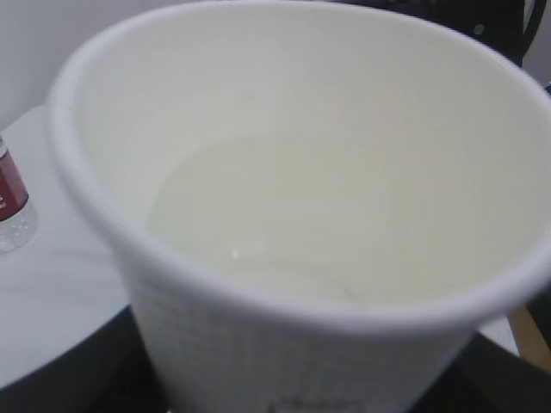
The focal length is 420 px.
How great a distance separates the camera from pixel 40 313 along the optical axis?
1.091ft

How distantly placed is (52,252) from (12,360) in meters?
0.103

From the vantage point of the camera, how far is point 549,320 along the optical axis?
318mm

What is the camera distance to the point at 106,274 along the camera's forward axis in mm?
362

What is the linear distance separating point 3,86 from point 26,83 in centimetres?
2.6

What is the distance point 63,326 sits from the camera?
0.324 metres

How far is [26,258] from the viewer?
376 mm

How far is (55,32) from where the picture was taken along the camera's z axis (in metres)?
0.523

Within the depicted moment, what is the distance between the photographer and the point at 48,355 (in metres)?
0.305

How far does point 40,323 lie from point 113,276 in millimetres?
62

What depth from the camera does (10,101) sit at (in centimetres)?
54.2

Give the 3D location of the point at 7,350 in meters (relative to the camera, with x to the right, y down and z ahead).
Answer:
(-0.194, 0.114, 0.308)

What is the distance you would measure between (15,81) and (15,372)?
0.383 metres

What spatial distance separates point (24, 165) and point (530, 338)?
0.519 metres

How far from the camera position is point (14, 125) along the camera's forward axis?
21.89 inches

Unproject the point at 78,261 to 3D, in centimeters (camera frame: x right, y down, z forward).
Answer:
(-17.2, 6.0, 37.3)

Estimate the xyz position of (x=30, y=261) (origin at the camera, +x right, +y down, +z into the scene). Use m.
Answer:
(-0.214, 0.061, 0.373)

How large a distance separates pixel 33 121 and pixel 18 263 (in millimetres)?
262
